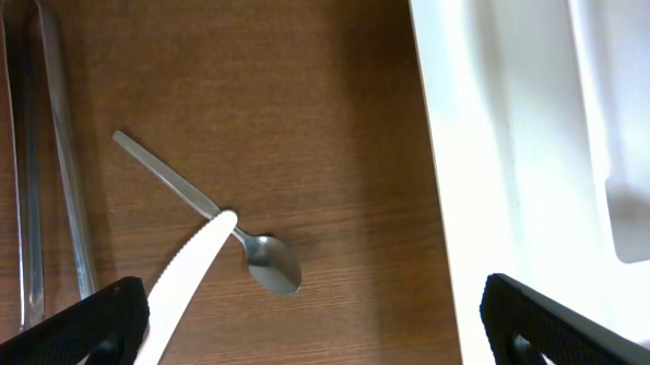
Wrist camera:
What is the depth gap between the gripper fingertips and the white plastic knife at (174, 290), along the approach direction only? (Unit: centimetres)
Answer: Approx. 8.5 centimetres.
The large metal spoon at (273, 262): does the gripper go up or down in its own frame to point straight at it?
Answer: Down.
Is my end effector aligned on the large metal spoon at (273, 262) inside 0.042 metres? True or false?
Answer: False.
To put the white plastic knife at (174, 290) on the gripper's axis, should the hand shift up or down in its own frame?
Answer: Down.
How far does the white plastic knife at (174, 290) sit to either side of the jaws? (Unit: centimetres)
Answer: 8.4 centimetres left.
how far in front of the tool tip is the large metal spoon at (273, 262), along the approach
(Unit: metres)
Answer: Approx. 0.096 metres.
